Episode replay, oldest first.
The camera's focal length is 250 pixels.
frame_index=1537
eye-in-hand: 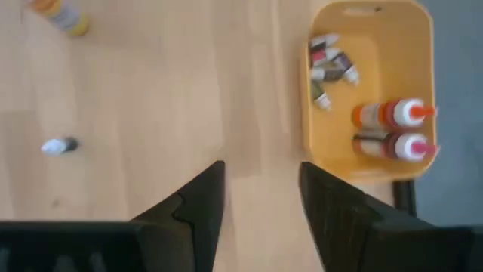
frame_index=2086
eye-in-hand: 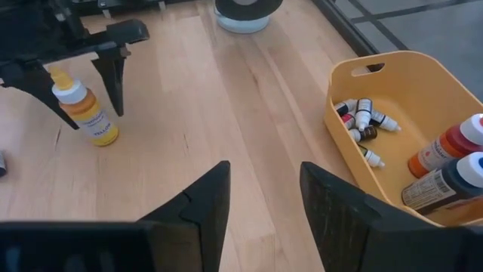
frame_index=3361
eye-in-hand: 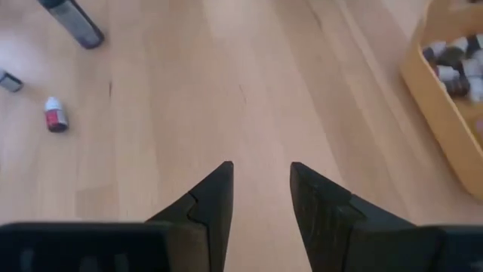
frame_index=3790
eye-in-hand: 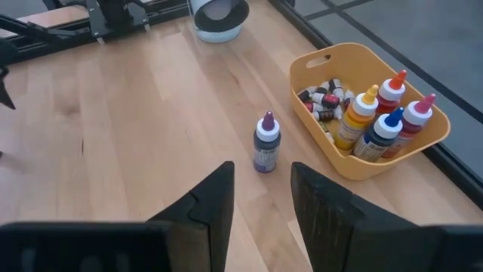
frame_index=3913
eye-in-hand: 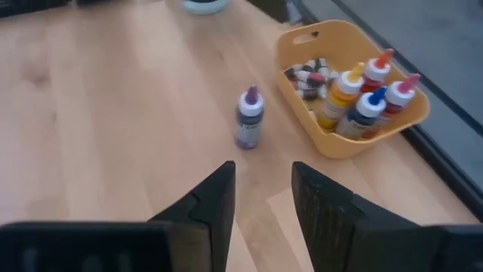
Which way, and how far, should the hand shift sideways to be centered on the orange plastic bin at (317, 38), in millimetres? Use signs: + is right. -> 115
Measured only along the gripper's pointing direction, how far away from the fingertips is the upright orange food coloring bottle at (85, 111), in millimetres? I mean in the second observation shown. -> 164
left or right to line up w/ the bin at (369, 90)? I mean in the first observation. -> right
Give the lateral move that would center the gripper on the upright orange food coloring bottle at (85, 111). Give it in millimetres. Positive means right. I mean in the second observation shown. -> -182
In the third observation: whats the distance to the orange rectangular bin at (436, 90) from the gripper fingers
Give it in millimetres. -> 216
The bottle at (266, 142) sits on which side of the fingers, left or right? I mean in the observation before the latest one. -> right
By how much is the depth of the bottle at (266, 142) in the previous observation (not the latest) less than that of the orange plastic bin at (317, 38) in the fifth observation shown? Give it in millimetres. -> 106
